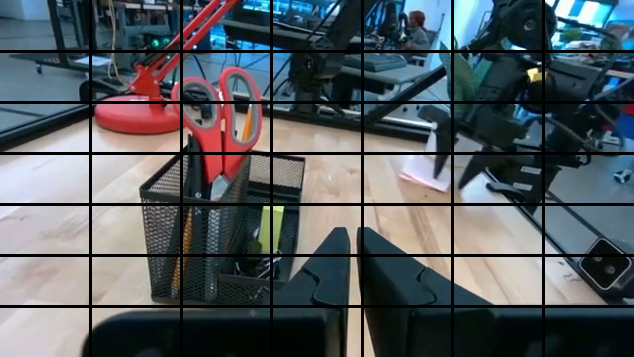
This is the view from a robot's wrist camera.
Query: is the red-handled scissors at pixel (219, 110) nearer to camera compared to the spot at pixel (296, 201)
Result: Yes.
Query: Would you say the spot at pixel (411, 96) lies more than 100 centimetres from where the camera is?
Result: No.
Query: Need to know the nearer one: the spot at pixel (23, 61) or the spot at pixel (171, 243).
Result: The spot at pixel (171, 243).
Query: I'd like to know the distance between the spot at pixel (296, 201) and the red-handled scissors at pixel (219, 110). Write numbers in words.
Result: Fifteen centimetres.
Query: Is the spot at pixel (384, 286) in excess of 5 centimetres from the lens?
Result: Yes.
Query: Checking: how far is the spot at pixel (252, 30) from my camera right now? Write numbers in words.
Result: One hundred seventeen centimetres.
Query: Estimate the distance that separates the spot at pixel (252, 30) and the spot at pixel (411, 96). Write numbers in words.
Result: Seventy-seven centimetres.
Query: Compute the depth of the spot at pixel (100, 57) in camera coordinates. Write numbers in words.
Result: Three hundred fifty-eight centimetres.
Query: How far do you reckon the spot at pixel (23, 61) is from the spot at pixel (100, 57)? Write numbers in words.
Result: Ninety centimetres.
